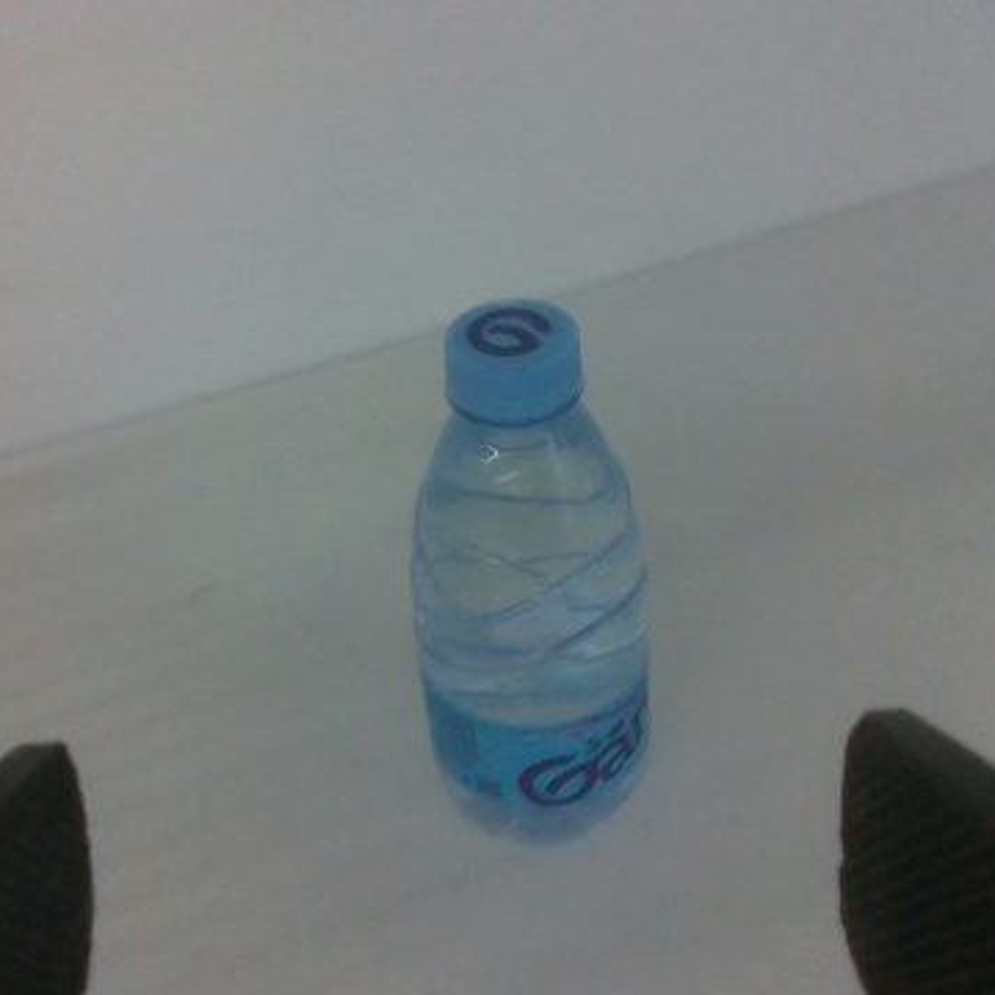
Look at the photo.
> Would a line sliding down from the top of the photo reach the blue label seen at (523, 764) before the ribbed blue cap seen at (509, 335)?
no
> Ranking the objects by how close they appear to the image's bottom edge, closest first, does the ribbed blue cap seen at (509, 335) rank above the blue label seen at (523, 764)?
no
